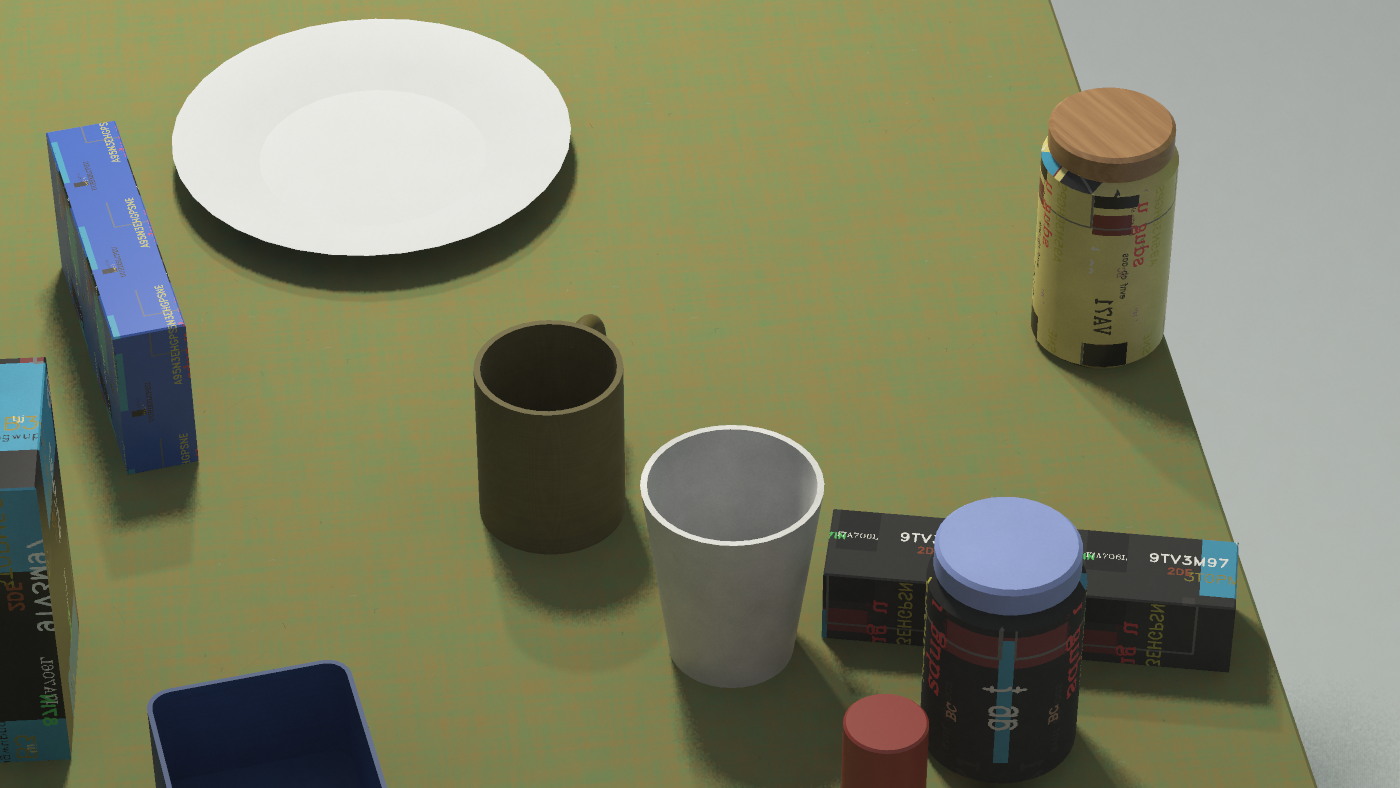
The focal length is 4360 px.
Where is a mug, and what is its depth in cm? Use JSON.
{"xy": [550, 435], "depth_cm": 201.4}
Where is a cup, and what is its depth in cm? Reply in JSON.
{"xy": [731, 548], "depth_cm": 192.0}
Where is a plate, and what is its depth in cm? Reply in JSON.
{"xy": [371, 137], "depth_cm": 230.9}
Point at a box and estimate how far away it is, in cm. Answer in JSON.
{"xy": [123, 298], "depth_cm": 207.3}
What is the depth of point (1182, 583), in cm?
198.6
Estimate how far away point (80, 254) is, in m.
2.122
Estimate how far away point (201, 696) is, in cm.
191.4
